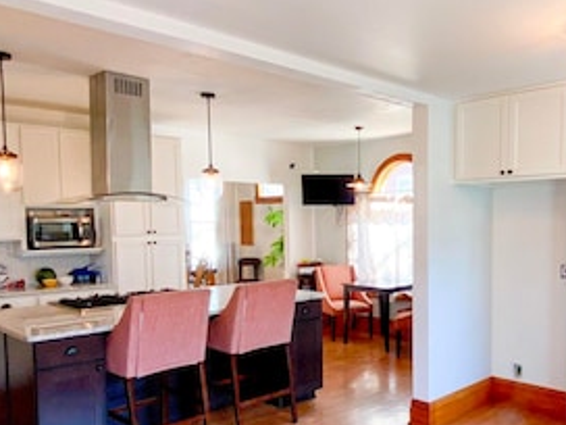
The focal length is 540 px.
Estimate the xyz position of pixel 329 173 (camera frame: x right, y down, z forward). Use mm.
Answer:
(735, -512, 7720)

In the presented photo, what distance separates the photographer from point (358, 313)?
6.88 m

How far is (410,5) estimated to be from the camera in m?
2.21

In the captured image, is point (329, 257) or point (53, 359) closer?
point (53, 359)

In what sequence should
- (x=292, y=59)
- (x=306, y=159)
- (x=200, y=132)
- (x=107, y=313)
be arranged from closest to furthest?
(x=292, y=59)
(x=107, y=313)
(x=200, y=132)
(x=306, y=159)

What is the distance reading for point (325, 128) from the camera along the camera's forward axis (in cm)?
620

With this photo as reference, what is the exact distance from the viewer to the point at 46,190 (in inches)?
213

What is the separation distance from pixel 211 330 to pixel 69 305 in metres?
1.07

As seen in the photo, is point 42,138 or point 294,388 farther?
point 42,138

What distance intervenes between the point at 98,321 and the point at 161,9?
6.14 feet

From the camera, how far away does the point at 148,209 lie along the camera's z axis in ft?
18.9

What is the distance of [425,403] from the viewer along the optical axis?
371 cm

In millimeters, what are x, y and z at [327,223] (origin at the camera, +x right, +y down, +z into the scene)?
(707, 188, 7740)

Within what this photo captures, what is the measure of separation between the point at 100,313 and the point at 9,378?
599 mm

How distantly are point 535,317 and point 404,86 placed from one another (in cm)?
202

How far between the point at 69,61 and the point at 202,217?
444cm

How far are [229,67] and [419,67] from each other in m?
1.36

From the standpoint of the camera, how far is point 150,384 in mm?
3915

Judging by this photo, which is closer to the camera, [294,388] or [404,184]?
[294,388]

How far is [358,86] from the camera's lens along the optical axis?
3414mm

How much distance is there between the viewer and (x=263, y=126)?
20.2 ft

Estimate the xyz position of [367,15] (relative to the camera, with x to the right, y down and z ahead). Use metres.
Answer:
(0.38, -0.83, 2.37)

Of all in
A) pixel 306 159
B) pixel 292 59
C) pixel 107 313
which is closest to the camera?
pixel 292 59
